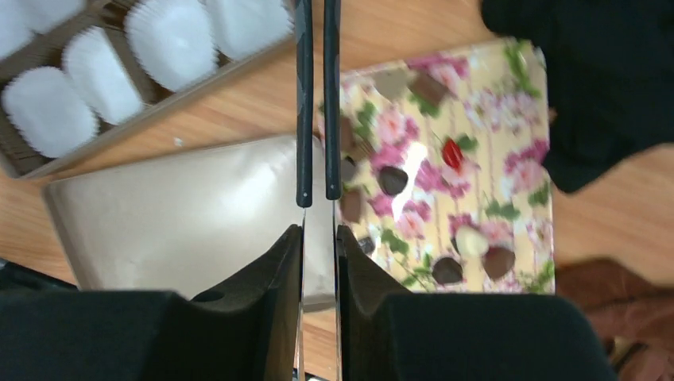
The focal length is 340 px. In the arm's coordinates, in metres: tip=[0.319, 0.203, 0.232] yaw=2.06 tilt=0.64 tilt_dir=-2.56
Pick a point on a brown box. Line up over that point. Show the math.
Brown box: at (24, 164)
Going straight down, the gripper lands at: (341, 163)
Gap right in the image ≈ -0.318 m
Gap up in the image ≈ -0.003 m
Image right, in the arm's axes = (cos(yaw), sin(yaw)) = (cos(2.06), sin(2.06)) = (-0.470, 0.883)
Image up, in the arm's axes = (-sin(yaw), cos(yaw)) = (-0.883, -0.470)
Move = gap right * image right + gap up * image up = -0.318 * (-0.470, 0.883) + (-0.003) * (-0.883, -0.470) = (0.152, -0.279) m
Goal = tip + move = (0.319, 0.203) + (0.152, -0.279) = (0.471, -0.076) m
Distance to move = sqrt(0.152^2 + (-0.279)^2) = 0.318 m
Lined up before the move (within 0.02 m)? 0.318 >= 0.02, so no
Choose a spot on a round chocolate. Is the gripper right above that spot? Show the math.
Round chocolate: at (392, 178)
Going straight down, the gripper lands at: (341, 163)
Gap right in the image ≈ 0.051 m
Gap up in the image ≈ -0.016 m
Image right, in the arm's axes = (cos(yaw), sin(yaw)) = (cos(2.06), sin(2.06)) = (-0.470, 0.883)
Image up, in the arm's axes = (-sin(yaw), cos(yaw)) = (-0.883, -0.470)
Move = gap right * image right + gap up * image up = 0.051 * (-0.470, 0.883) + (-0.016) * (-0.883, -0.470) = (-0.010, 0.053) m
Goal = tip + move = (0.319, 0.203) + (-0.010, 0.053) = (0.309, 0.256) m
Distance to move = sqrt((-0.010)^2 + 0.053^2) = 0.054 m
Lined up (within 0.02 m)? 0.054 >= 0.02, so no
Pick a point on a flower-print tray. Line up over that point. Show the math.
Flower-print tray: at (429, 186)
Going straight down, the gripper lands at: (341, 163)
Gap right in the image ≈ 0.091 m
Gap up in the image ≈ -0.026 m
Image right, in the arm's axes = (cos(yaw), sin(yaw)) = (cos(2.06), sin(2.06)) = (-0.470, 0.883)
Image up, in the arm's axes = (-sin(yaw), cos(yaw)) = (-0.883, -0.470)
Move = gap right * image right + gap up * image up = 0.091 * (-0.470, 0.883) + (-0.026) * (-0.883, -0.470) = (-0.020, 0.093) m
Goal = tip + move = (0.319, 0.203) + (-0.020, 0.093) = (0.299, 0.296) m
Distance to move = sqrt((-0.020)^2 + 0.093^2) = 0.095 m
Lined up before the move (within 0.02 m)? 0.095 >= 0.02, so no
